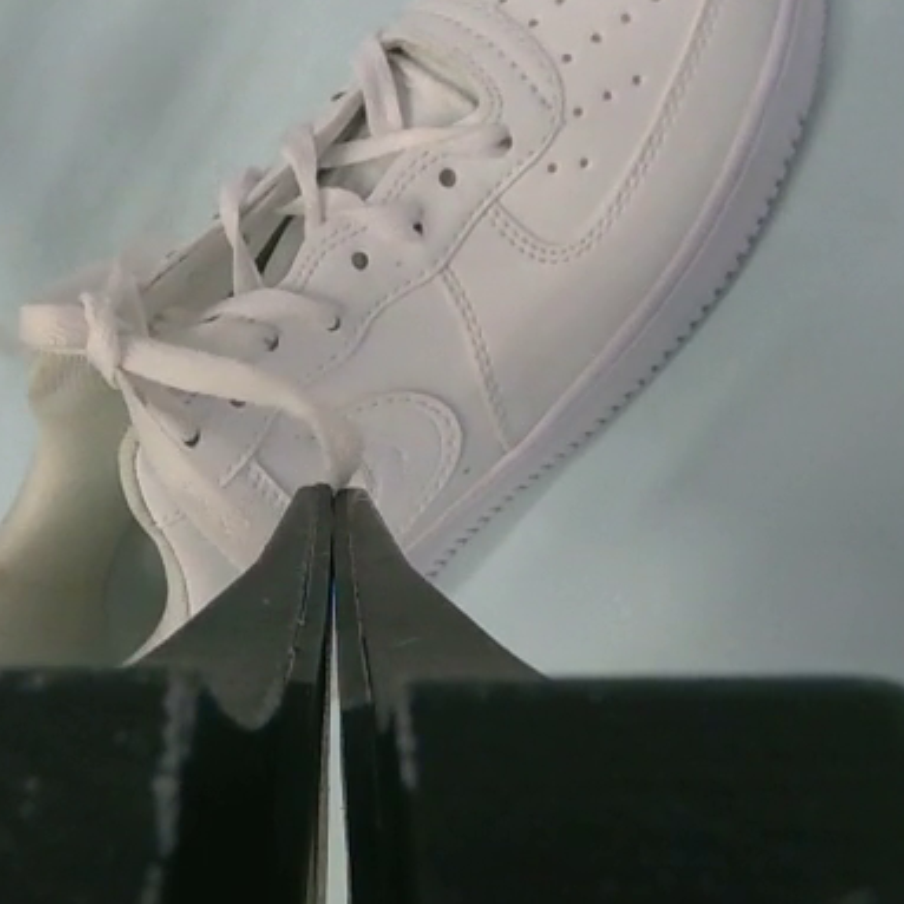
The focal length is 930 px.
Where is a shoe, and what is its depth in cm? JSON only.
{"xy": [416, 310], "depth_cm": 20.2}
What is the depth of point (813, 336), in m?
0.215
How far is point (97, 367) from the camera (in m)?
0.184
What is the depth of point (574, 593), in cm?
24.6
